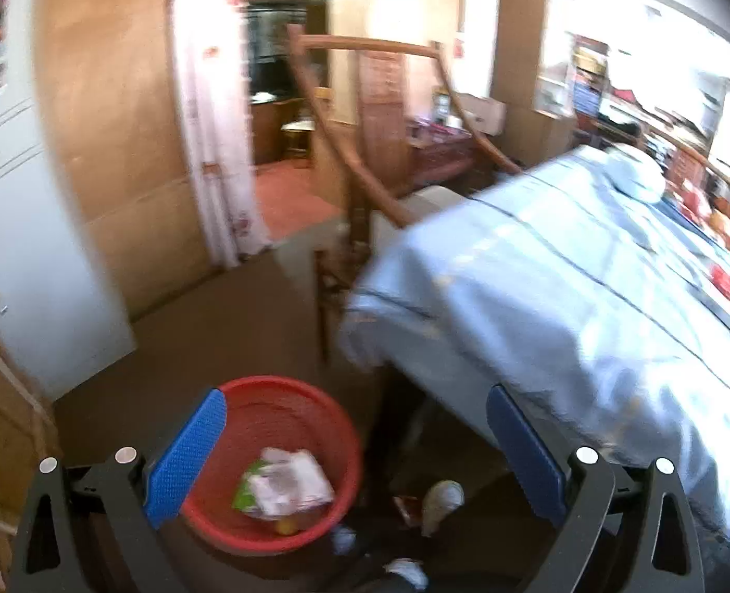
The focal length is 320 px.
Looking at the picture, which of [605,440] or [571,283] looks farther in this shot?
[571,283]

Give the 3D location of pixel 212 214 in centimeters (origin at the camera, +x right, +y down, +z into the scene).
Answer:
(-72.6, -39.1, 137.2)

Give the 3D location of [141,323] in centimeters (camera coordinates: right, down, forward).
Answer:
(-97.7, 11.6, 115.5)

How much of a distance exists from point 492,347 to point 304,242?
1.584 meters

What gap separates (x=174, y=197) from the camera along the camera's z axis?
121.6 cm

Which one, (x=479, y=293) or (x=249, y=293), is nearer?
(x=479, y=293)

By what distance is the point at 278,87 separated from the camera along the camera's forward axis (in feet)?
9.956

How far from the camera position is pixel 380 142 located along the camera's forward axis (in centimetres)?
77.7

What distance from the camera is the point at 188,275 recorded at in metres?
1.462

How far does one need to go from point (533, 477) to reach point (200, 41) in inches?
59.54

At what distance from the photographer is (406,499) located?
694 mm

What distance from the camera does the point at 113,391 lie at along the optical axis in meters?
0.881

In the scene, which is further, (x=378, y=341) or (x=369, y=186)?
(x=369, y=186)

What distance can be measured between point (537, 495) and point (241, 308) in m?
1.328

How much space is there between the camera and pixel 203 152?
1176mm

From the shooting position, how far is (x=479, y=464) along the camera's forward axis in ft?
2.602

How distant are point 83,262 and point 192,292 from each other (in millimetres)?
610
